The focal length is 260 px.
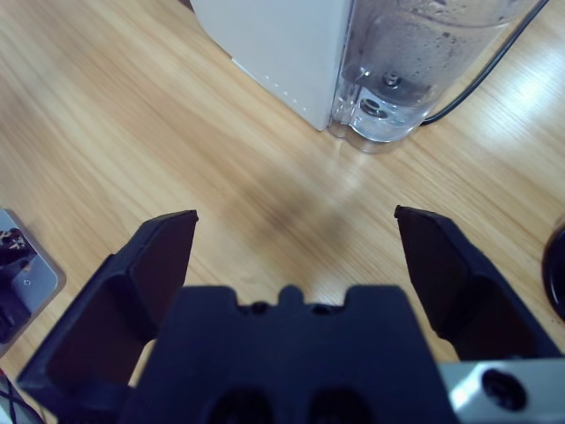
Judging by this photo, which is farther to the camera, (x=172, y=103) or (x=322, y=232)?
(x=172, y=103)

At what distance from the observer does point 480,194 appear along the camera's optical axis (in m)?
0.25

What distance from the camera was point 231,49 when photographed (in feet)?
0.86

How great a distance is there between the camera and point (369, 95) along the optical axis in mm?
186

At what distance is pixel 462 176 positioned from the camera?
9.83 inches

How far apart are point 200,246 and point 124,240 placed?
2.94 inches

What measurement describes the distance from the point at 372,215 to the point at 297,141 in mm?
103

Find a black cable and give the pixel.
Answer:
(481, 76)

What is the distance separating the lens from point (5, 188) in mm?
266

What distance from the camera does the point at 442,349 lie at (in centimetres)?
21.6

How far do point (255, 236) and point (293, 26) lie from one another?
0.539 ft

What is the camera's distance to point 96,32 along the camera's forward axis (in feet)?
0.95

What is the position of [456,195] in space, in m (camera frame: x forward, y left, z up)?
(0.247, -0.158, 0.027)

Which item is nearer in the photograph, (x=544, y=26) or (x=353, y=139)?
(x=353, y=139)

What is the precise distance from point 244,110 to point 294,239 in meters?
0.14

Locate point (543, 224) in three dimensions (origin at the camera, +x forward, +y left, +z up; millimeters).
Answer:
(240, -237, 0)

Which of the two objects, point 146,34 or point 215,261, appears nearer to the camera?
point 215,261

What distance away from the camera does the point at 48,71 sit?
11.22 inches
